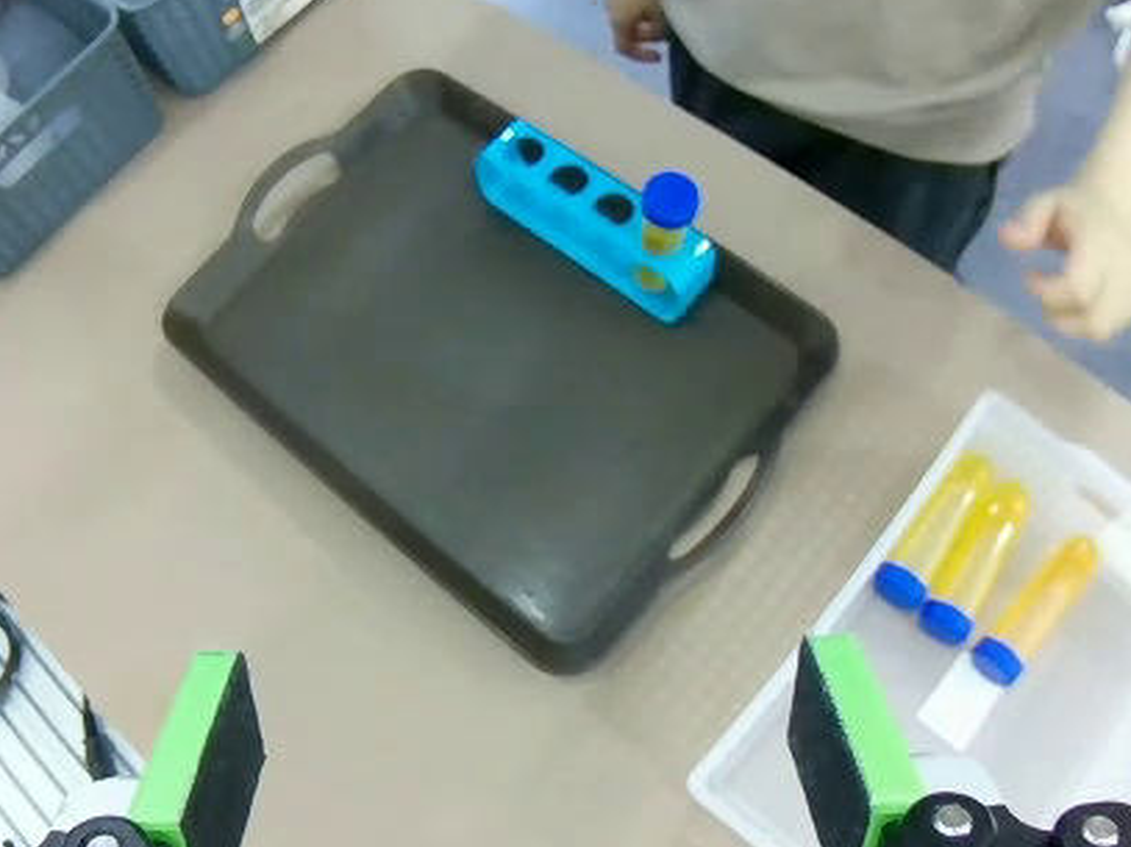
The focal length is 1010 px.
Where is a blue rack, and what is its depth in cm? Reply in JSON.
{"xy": [543, 181], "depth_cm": 65.3}
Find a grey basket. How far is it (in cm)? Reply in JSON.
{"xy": [79, 84], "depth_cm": 68.6}
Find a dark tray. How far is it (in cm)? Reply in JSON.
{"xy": [529, 431], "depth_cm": 64.8}
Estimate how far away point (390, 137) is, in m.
0.756
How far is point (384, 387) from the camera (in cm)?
67.2
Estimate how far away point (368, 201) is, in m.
0.733
